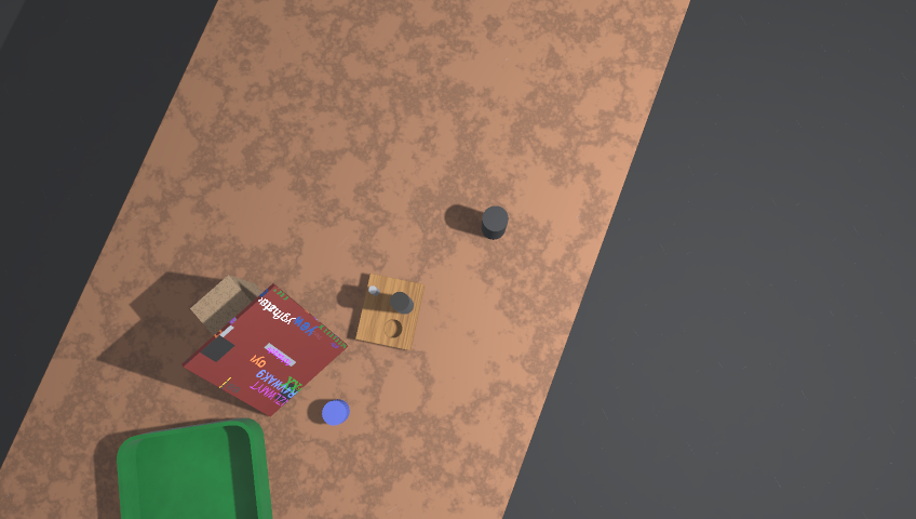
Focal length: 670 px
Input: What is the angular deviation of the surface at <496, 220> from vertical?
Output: 90°
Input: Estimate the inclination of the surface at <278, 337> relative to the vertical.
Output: 34°
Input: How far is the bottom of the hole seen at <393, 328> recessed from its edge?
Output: 1 centimeter
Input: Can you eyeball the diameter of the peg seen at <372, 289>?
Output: 1 centimeter
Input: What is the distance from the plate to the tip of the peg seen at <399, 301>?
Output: 6 centimeters
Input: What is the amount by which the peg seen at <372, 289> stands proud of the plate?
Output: 3 centimeters
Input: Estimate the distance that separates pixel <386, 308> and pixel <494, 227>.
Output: 16 centimeters
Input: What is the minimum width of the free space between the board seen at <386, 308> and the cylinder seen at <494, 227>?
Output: 9 centimeters
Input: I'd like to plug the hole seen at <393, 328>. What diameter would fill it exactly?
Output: 2 centimeters
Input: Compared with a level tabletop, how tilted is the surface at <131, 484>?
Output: 90°
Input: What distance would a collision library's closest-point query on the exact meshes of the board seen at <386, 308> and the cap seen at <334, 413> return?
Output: 7 centimeters
